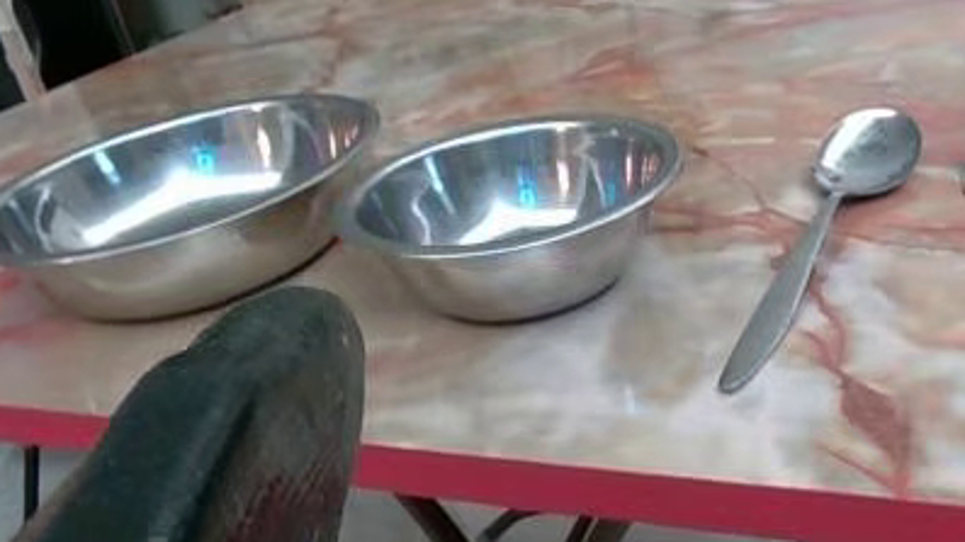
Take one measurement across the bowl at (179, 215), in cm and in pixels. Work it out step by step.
Actual size ≈ 12.2 cm
Opposite edges: (9, 267), (348, 165)
Apparent size = √((348 − 9)² + (267 − 165)²) = 354 px
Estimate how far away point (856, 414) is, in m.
0.249
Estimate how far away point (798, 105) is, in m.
0.453
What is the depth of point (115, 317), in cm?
36.4
